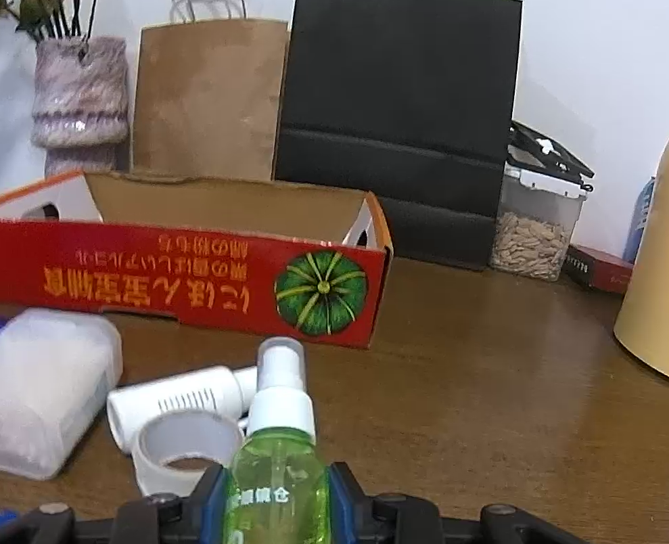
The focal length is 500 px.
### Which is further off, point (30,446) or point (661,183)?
point (661,183)

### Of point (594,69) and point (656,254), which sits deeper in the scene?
point (594,69)

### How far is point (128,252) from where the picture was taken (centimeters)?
31.9

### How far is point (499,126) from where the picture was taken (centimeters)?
53.5

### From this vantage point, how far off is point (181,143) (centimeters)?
61.6

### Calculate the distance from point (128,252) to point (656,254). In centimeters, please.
44.1

